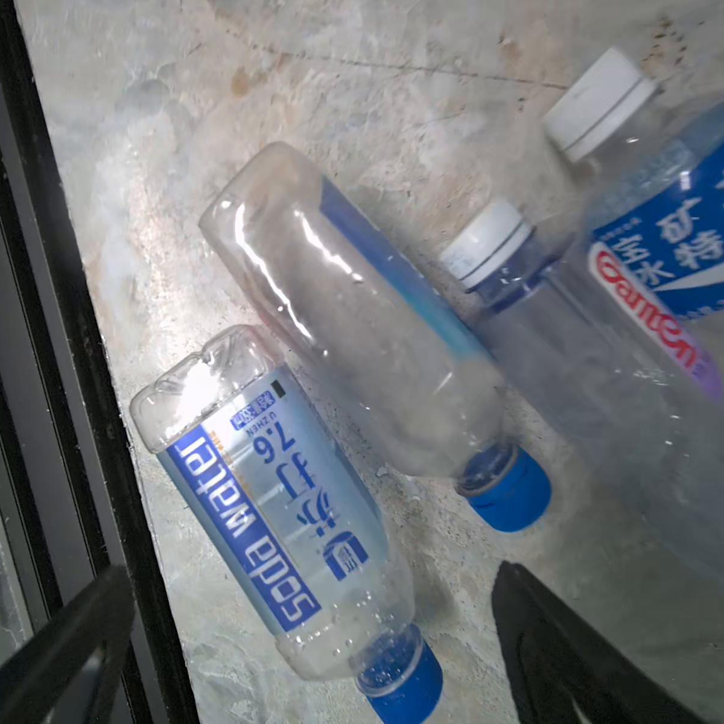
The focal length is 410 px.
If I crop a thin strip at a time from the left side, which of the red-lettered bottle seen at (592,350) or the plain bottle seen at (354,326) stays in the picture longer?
the red-lettered bottle
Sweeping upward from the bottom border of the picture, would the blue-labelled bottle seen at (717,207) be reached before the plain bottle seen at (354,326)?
no
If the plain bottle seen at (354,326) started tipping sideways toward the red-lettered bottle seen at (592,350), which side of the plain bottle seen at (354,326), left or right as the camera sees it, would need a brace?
right
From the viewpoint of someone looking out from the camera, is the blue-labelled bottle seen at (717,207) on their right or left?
right
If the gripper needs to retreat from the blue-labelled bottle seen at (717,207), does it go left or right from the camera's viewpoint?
left
